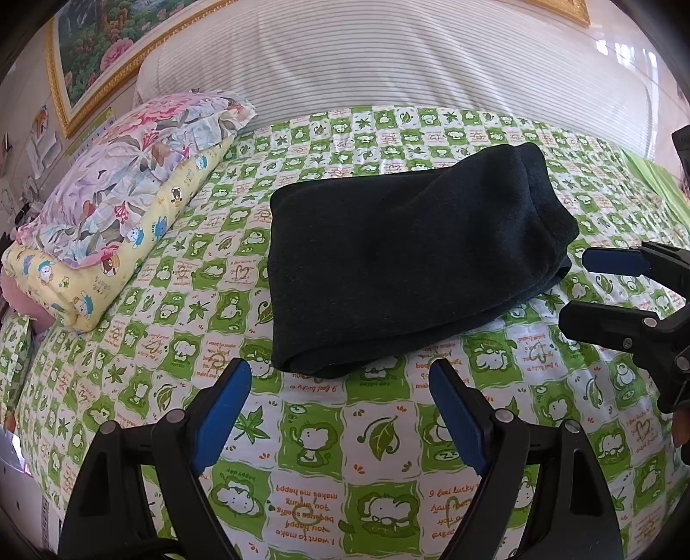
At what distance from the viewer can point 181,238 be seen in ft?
1.038

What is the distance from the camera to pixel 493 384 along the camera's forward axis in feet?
0.473

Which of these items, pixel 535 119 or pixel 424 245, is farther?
pixel 535 119

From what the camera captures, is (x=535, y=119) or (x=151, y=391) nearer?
(x=151, y=391)

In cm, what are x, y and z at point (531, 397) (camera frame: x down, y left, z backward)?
(7.1, -12.6, -13.2)

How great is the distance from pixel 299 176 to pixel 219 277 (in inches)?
8.01

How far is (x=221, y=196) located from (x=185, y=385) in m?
0.325

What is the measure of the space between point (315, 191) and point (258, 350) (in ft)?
0.423

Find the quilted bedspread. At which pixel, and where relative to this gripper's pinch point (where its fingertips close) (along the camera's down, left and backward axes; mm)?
[311,439], offset (54, 17, -9)

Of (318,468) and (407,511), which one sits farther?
(318,468)

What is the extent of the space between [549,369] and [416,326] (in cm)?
11.5

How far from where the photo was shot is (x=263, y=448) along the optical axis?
13.7cm

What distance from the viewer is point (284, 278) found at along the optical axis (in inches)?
6.23

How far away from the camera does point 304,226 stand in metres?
0.180

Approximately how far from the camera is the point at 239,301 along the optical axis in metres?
0.226

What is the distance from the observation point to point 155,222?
1.000 ft

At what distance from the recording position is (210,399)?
81 mm

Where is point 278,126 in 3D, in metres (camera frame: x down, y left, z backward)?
(-0.329, 0.124, -0.452)

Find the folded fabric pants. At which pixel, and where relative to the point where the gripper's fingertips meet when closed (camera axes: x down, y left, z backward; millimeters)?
[405, 254], offset (-57, -41, -32)
